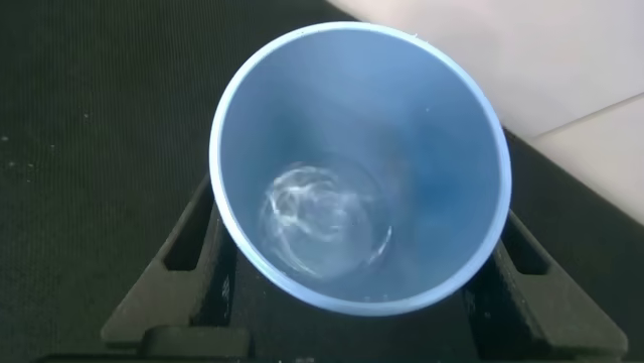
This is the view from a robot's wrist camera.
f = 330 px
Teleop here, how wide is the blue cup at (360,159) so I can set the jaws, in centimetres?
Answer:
7.1 centimetres
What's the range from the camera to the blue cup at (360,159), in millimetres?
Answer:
129 millimetres
